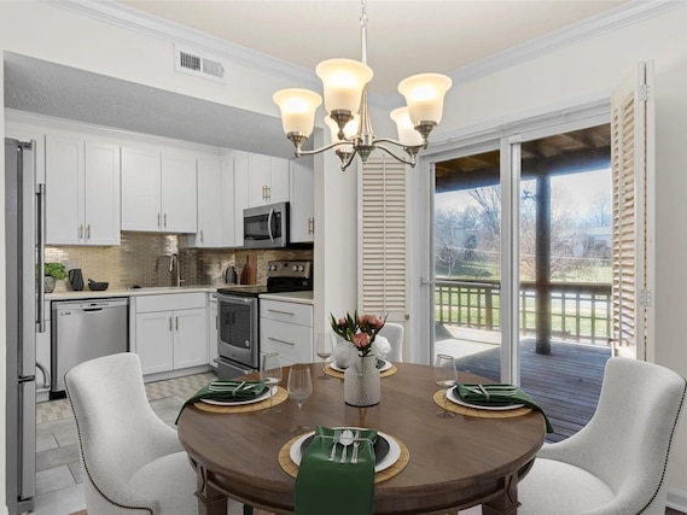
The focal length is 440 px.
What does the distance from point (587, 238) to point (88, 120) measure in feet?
11.1

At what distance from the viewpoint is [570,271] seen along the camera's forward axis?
9.50 ft

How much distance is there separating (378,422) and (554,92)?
2.32m

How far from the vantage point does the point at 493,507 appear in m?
1.15

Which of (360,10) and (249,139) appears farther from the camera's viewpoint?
(249,139)

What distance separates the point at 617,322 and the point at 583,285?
72cm

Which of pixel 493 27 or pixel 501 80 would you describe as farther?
pixel 501 80

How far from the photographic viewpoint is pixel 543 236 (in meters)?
2.98

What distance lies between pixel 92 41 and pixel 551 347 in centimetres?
352

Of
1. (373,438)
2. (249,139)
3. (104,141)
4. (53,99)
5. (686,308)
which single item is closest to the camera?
(373,438)

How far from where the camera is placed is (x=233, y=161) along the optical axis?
513 centimetres

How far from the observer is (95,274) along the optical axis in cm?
475

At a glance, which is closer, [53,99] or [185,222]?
[53,99]

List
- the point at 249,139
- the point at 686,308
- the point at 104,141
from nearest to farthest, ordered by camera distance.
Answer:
the point at 686,308
the point at 249,139
the point at 104,141

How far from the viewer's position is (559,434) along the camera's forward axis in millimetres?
2861

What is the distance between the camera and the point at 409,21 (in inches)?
93.3

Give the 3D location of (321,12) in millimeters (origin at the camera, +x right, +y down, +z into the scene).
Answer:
(-114, -1281, 2285)

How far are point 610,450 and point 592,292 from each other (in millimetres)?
1606

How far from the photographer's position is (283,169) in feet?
14.5

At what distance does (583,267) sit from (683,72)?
1.20 meters

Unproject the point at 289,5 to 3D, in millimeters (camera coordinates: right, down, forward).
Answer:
(-278, -1291, 2238)

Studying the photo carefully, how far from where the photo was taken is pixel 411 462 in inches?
43.2

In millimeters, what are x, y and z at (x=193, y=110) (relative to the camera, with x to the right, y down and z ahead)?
(-963, -948, 2823)
